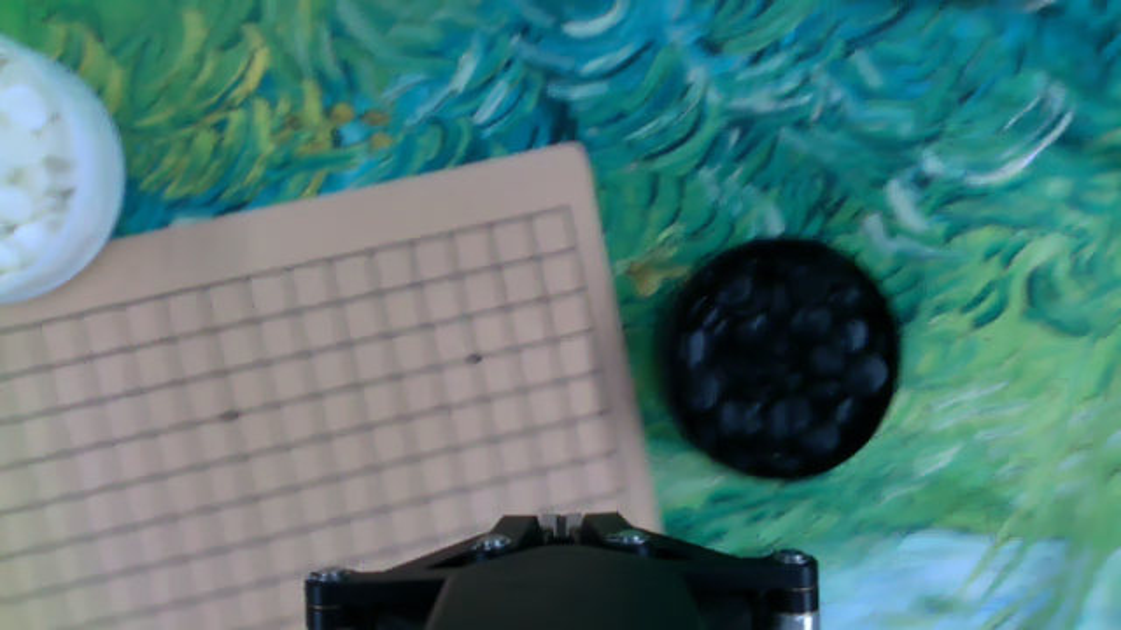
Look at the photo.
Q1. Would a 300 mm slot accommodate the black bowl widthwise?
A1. yes

